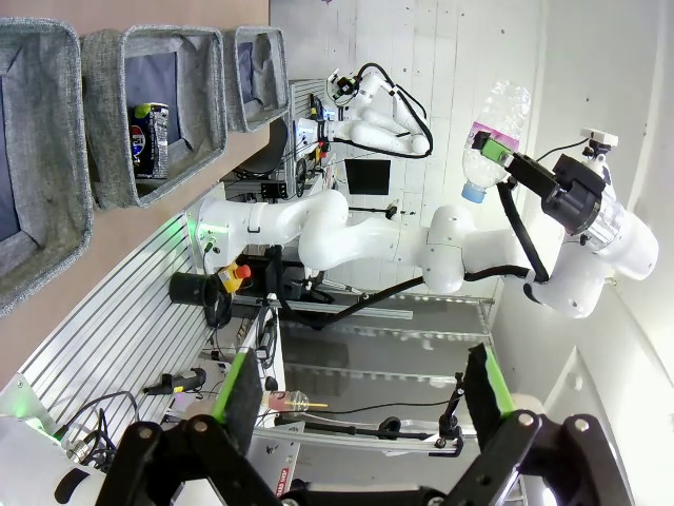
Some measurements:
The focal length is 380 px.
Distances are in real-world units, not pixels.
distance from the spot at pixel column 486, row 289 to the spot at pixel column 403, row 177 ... 1.52 m
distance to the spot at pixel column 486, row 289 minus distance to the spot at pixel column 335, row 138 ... 1.79 m
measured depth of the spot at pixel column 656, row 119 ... 1.40 m
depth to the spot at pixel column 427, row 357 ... 3.51 m
